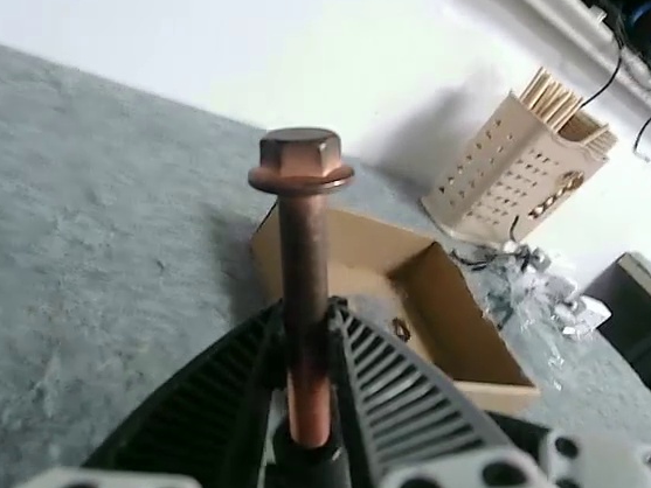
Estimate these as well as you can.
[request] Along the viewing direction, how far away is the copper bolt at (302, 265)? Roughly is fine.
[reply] 10 centimeters from the camera.
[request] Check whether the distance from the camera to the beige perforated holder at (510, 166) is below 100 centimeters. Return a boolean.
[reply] true
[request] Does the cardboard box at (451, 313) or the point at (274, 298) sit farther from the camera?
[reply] The cardboard box at (451, 313) is further away.
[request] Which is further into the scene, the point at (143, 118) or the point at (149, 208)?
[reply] The point at (143, 118) is deeper.
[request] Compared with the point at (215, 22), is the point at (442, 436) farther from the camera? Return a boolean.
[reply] false
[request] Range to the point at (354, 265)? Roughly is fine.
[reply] It's roughly 41 centimeters from the lens.
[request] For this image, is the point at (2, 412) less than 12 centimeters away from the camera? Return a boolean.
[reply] false
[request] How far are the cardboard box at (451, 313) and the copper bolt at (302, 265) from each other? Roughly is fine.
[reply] They're about 31 centimeters apart.
